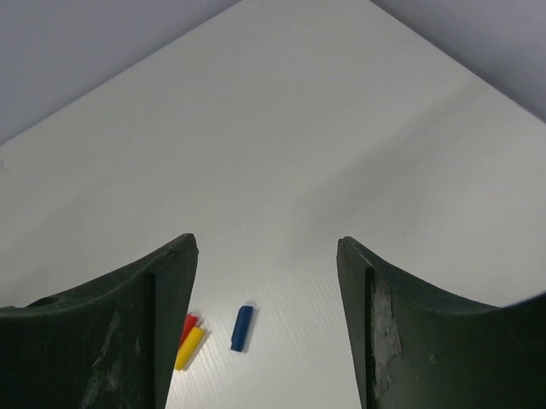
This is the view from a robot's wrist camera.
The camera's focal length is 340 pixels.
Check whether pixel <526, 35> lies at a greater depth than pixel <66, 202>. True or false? False.
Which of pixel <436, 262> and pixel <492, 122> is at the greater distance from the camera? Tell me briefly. Pixel <492, 122> is further away.
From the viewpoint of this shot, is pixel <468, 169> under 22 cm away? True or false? False.
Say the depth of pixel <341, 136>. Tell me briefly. Approximately 39.1 cm.
